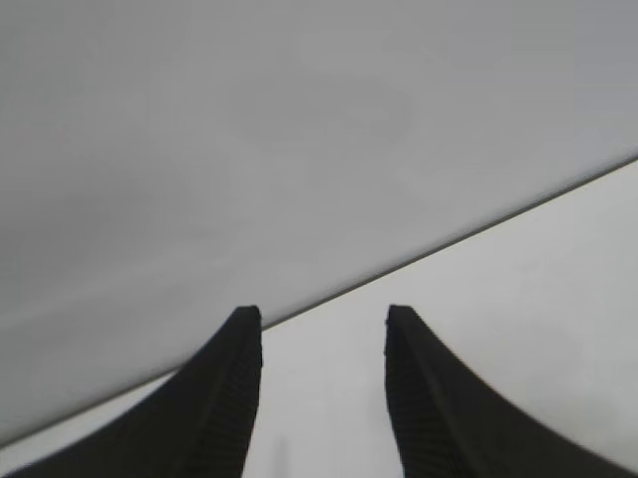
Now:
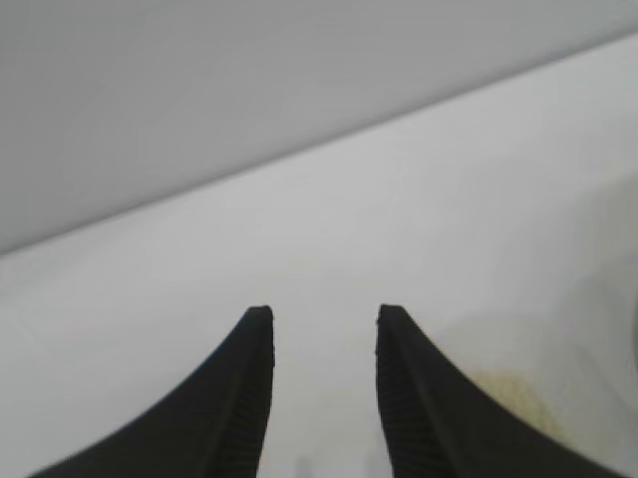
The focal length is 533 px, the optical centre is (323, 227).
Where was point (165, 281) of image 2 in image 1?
out of view
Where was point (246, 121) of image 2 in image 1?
[82, 372]
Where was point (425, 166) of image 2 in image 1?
[286, 428]
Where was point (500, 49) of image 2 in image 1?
[358, 261]
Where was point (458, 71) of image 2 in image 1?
[317, 283]
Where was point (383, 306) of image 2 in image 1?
on the gripper
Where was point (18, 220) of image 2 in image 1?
out of view
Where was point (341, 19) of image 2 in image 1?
[198, 273]
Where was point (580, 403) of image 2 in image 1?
out of view
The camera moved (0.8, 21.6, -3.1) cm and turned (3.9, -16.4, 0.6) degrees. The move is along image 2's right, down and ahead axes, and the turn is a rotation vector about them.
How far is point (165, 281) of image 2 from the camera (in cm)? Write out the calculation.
In image 1: out of view, so can't triangulate
Estimated depth ≈ 36.5 cm
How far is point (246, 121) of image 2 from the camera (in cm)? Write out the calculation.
In image 1: (82, 372)
Lens distortion: small
With the camera's turn undone = (82, 372) rotated by (-3.9, 16.4, -0.6) degrees = (247, 400)
Shift in y = 400 − 121 = 279 px
Pixels from centre = 400 − 227 = 173 px
Depth = (focal length × move down − pixels from centre × move ahead) / shift = (533 × 21.6 − 173 × (-3.1)) / 279 = (11512.8 − (-536.3)) / 279 = 12049.1 / 279 = 43.2 cm
